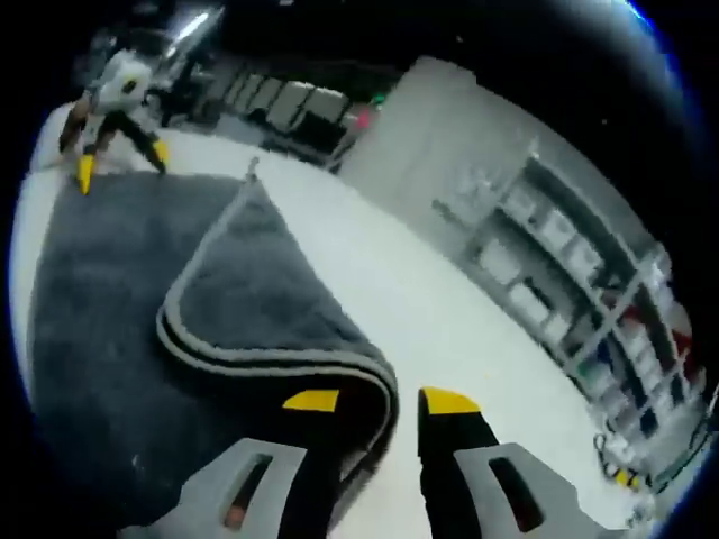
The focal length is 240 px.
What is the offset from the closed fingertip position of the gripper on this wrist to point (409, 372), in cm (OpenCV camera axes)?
(2.1, 3.3, 8.5)

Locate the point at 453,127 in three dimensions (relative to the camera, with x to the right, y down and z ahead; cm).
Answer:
(88.0, -171.4, 218.9)

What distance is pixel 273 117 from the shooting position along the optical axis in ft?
12.043

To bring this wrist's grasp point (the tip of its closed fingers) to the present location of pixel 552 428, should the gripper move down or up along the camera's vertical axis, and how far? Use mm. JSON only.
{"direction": "down", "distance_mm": 209}

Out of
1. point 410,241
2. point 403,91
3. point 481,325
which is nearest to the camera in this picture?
point 481,325

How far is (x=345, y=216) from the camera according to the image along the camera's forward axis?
0.530m

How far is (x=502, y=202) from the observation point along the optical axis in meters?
1.779

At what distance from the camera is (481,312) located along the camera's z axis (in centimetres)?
55.0

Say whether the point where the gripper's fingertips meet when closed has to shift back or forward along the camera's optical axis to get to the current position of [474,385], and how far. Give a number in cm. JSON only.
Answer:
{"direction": "forward", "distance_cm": 12.9}

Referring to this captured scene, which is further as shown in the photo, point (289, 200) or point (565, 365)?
point (565, 365)

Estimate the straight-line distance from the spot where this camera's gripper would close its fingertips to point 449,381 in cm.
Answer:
14.2

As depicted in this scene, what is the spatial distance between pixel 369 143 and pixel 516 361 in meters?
2.657

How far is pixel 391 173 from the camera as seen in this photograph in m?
2.461

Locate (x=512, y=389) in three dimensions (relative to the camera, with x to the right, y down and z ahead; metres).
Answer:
(0.222, 0.177, 0.309)

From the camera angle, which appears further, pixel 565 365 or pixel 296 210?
pixel 565 365

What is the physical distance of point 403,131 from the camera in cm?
227.1

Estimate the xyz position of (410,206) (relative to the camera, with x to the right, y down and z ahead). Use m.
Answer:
(0.400, -0.827, 2.583)

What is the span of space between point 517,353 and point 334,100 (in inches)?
170.25

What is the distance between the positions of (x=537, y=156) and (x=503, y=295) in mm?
1281

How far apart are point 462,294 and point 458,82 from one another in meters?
2.729

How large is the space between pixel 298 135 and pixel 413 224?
239.8 cm

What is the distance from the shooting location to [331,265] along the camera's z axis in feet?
0.975

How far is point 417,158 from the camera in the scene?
2329 millimetres

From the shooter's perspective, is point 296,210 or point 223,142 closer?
point 296,210

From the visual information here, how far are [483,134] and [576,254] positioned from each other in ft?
5.307

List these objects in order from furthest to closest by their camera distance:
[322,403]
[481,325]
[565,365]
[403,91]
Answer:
[403,91] → [565,365] → [481,325] → [322,403]

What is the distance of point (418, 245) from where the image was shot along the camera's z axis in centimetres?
75.2
